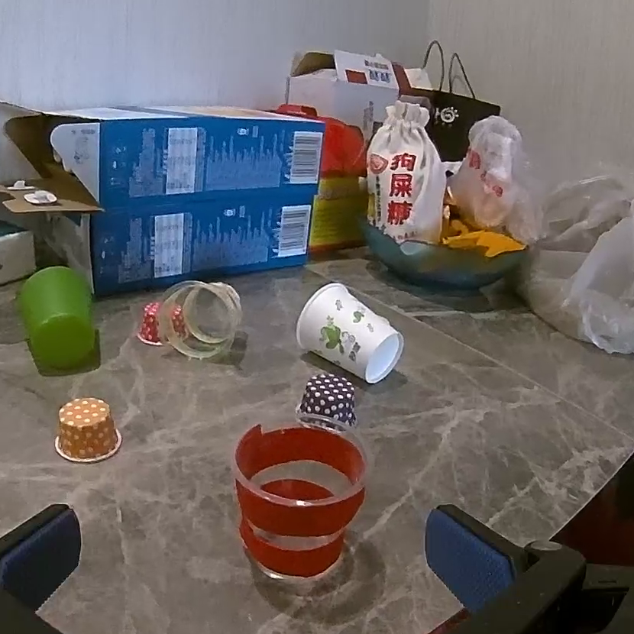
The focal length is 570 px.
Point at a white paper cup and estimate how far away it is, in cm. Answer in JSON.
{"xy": [338, 326], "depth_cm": 48.6}
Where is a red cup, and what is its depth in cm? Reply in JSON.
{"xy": [299, 478], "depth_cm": 30.7}
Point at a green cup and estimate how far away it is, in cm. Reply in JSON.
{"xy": [53, 299], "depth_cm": 47.5}
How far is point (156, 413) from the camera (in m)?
0.438
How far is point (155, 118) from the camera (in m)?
0.557
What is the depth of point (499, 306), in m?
0.691
